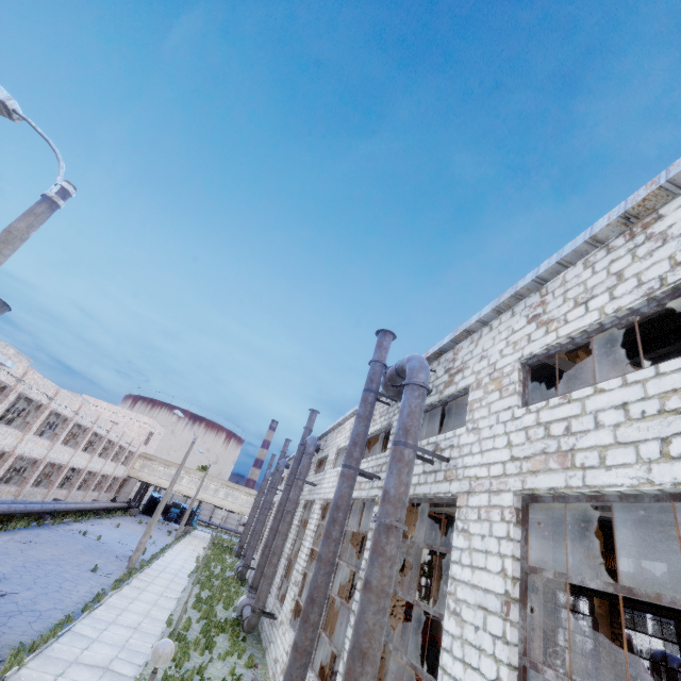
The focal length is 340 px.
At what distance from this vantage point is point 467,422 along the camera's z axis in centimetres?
769

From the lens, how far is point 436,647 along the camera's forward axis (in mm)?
17172

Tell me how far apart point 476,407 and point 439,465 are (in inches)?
66.5

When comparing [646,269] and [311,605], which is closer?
[646,269]

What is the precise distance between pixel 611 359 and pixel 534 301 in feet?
10.3

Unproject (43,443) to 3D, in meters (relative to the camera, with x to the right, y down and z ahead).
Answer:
(-23.00, 7.94, 26.33)

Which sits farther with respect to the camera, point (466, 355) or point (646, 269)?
point (466, 355)

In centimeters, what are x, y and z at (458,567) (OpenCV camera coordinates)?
(213, 412, 617)

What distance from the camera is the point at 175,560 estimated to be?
2938cm

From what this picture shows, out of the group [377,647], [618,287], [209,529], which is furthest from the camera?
[209,529]

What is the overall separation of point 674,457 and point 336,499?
28.8 ft

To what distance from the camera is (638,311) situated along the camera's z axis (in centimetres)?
488

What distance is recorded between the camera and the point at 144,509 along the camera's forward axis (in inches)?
2117

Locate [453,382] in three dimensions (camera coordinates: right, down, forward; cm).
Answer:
(301, 112, 904)

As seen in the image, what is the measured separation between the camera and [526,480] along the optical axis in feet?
18.0

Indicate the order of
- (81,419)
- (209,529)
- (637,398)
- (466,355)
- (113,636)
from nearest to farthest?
(637,398), (466,355), (113,636), (81,419), (209,529)

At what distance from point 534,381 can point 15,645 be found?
1786 centimetres

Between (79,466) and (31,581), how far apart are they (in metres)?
21.9

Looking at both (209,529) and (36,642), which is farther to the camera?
(209,529)

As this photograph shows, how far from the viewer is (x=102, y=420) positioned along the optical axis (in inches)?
1361

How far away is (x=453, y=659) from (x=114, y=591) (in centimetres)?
1913

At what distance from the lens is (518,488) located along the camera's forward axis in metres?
5.56

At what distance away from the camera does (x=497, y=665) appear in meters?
4.70
